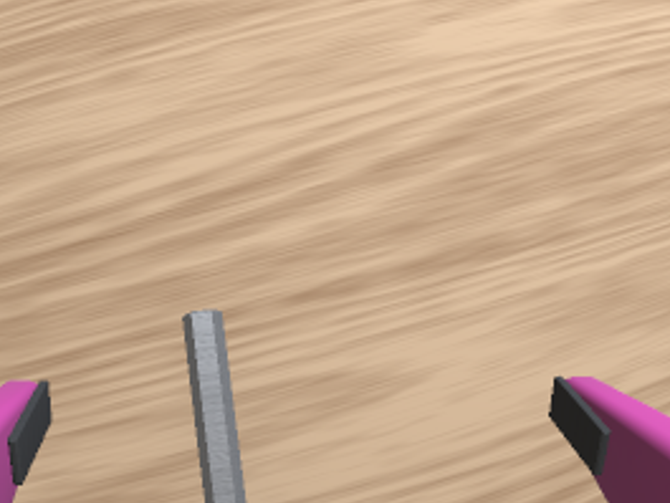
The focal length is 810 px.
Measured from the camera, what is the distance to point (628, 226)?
199mm

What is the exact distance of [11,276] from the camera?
180 millimetres

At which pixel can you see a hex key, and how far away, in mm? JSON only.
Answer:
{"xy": [226, 466], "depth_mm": 168}

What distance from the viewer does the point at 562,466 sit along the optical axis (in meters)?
0.18

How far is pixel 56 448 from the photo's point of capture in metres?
0.17

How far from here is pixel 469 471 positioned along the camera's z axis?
0.594 feet
